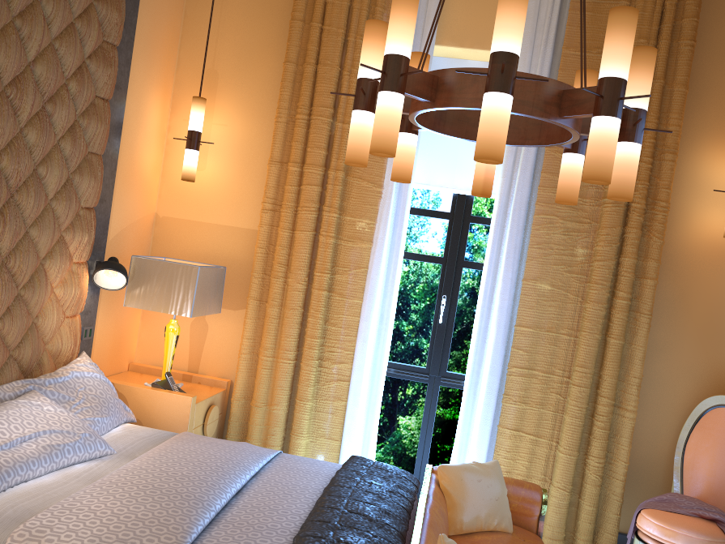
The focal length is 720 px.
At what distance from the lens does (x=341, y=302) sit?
448cm

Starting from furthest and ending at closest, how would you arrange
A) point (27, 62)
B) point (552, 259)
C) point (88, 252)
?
point (552, 259) → point (88, 252) → point (27, 62)

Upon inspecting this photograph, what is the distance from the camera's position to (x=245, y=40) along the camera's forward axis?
15.5 ft

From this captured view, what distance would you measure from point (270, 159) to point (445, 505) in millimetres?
2339

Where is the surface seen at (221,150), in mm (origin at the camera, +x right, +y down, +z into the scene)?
(-932, -803, 4745)

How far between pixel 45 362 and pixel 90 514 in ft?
4.40

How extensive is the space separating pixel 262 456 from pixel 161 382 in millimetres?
1001

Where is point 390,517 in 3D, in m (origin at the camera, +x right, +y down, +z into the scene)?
(0.11, 1.00, 2.90)

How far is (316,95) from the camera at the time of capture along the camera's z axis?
4.44 m

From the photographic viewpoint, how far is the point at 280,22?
469 centimetres

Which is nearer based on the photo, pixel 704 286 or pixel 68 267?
pixel 68 267

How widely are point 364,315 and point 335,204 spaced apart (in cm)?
71

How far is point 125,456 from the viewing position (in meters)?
3.32

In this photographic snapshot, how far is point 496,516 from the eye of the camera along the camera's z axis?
11.2ft

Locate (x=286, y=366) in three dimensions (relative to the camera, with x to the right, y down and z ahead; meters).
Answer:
(-0.47, 0.59, 4.45)

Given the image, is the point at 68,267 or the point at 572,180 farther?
the point at 68,267

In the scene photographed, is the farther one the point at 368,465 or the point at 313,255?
the point at 313,255

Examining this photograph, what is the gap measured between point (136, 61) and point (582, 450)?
3517mm

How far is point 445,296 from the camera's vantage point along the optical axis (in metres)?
4.75

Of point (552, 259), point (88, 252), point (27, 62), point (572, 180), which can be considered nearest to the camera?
point (572, 180)

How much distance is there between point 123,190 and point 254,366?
1352 millimetres

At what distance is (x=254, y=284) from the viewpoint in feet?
14.8

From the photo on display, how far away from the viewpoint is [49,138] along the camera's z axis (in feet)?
11.0
